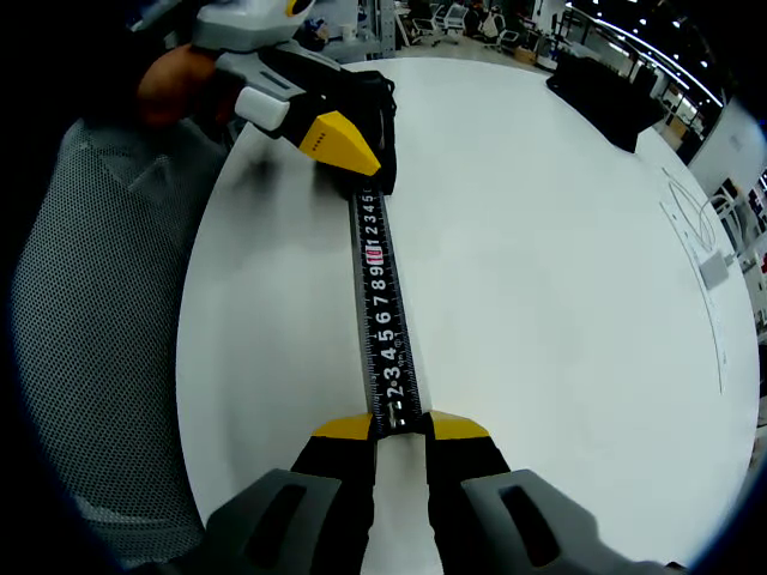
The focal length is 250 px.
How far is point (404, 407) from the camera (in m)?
0.114
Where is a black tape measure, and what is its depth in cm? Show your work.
Pixel: (387, 353)
Edge pixels: (359, 315), (402, 307)
Apparent size = sqrt((402 - 359)**2 + (315 - 307)**2) = 44 px
Physical size ~ 2.3 cm
Distance = focal length * physical size / apparent size = 250 * 2.3 / 44 = 13.1 cm
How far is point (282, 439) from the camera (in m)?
0.120
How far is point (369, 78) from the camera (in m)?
0.117
